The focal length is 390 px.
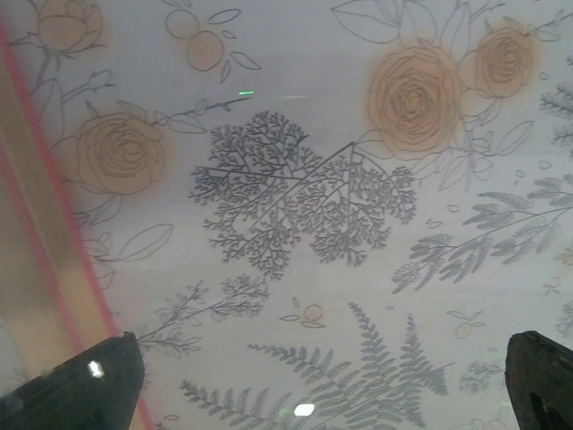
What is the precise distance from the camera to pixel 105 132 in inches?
5.04

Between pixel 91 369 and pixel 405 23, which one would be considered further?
pixel 405 23

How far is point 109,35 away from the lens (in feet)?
0.40

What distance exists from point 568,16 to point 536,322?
0.448 feet

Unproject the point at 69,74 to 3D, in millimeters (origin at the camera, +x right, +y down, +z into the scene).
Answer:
(-66, -43, 123)

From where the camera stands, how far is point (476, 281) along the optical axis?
168 millimetres

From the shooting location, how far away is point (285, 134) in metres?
0.14

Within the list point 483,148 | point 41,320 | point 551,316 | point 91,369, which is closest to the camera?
point 91,369

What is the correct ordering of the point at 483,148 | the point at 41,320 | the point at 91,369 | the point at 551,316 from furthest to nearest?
the point at 551,316 → the point at 483,148 → the point at 41,320 → the point at 91,369

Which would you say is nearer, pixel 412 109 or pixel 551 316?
pixel 412 109

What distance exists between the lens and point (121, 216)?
0.14 meters

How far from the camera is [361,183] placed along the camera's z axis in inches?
5.81

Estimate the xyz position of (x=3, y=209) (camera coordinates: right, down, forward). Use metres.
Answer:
(-0.087, -0.002, 0.125)

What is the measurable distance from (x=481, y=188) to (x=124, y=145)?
137mm

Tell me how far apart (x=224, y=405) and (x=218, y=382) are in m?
0.01

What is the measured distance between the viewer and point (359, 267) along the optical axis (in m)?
0.16

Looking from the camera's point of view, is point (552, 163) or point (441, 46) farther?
point (552, 163)

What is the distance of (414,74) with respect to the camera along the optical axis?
143 mm

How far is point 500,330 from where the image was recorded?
17.7cm

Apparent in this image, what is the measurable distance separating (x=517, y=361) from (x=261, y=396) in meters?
0.11

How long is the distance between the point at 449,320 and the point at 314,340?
0.06m

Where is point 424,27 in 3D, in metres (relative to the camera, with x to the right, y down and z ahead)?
(0.050, -0.069, 0.139)
